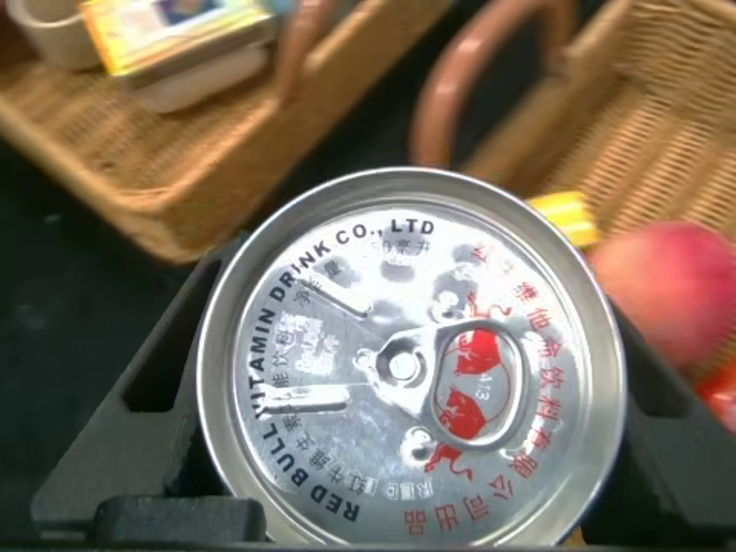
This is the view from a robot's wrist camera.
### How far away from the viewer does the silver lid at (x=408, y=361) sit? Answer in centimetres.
Somewhere near 8.2 centimetres.

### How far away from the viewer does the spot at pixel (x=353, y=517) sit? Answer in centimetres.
Somewhere near 7.5 centimetres.

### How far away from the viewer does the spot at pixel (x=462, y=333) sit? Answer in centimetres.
Somewhere near 8.4 centimetres.

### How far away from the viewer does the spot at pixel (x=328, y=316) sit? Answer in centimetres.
Somewhere near 8.5 centimetres.

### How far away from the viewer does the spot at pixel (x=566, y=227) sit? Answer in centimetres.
Somewhere near 26.9 centimetres.

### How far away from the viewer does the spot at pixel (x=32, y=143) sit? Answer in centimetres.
Somewhere near 25.1 centimetres.

